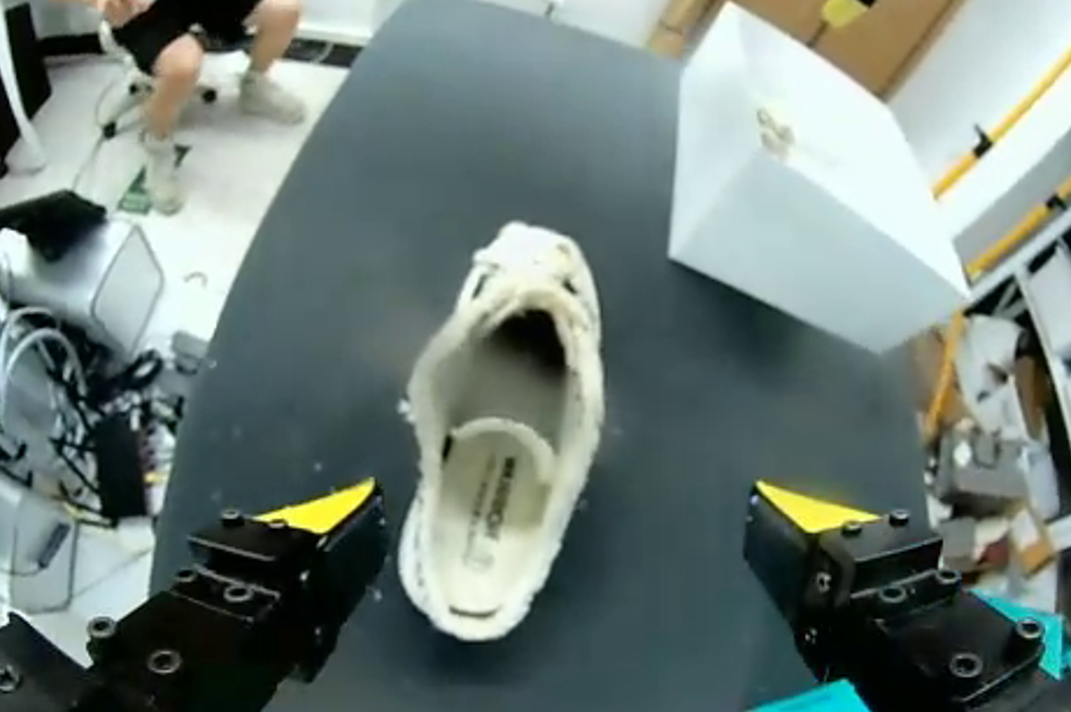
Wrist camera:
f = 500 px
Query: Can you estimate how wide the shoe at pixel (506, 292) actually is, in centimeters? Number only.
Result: 9.1
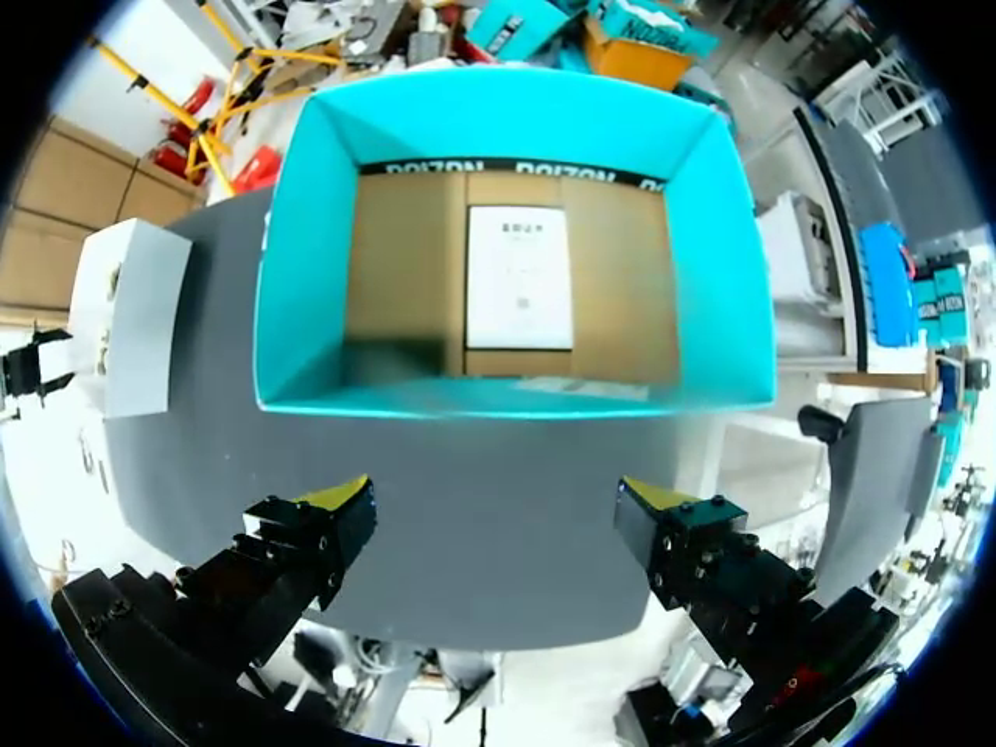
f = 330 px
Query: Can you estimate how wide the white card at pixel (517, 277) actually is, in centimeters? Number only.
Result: 11.2
